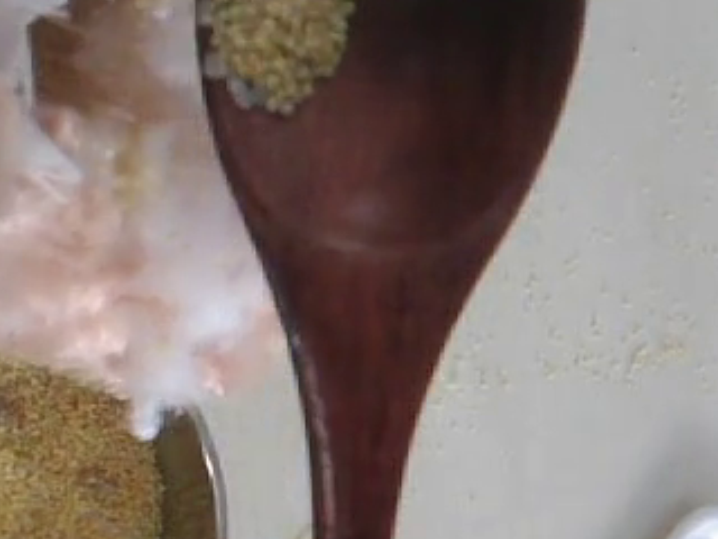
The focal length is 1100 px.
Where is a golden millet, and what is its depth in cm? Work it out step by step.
Position in the image: (277, 10)
Endpoints: (202, 12), (347, 25)
Size in pixels = sqrt((347 - 202)^2 + (25 - 12)^2) = 146 px
Physical size: about 1.3 cm
Depth = focal length * physical size / size in pixels = 1100 * 1.3 / 146 = 9.8 cm
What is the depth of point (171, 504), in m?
0.278
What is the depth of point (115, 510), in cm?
27.3
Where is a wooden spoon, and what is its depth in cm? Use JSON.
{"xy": [382, 194], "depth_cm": 10.3}
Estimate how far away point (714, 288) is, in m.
0.459
